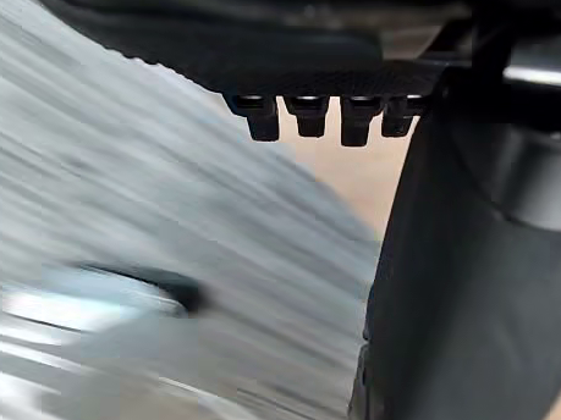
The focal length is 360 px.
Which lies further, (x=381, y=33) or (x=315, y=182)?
(x=315, y=182)

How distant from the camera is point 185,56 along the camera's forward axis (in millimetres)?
60

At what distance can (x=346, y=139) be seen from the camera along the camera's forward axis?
0.477 feet

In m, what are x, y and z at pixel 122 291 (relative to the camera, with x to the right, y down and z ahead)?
(-0.229, 0.118, 0.577)

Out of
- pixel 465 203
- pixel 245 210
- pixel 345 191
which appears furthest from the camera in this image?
pixel 245 210

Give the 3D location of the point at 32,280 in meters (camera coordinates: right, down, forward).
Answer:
(-0.332, 0.094, 0.547)

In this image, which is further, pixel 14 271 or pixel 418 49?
pixel 14 271

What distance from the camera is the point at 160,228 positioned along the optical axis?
60.3 centimetres

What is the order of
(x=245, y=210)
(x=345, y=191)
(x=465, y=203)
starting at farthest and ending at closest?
(x=245, y=210), (x=345, y=191), (x=465, y=203)

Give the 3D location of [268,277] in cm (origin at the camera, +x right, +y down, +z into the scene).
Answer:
(-2.0, 11.8, 64.9)

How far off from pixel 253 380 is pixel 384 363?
0.62 meters

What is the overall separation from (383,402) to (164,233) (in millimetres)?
576

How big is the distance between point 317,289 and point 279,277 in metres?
0.08

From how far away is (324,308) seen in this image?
677mm

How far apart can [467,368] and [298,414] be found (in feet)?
2.22

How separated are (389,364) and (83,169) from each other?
0.61 metres

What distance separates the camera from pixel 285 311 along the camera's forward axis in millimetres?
653

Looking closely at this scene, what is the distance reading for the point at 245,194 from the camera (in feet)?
2.13

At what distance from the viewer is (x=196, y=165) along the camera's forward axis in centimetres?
62.9

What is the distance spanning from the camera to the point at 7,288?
53.8 centimetres

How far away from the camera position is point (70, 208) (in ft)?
1.87

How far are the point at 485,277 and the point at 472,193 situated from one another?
0.01m
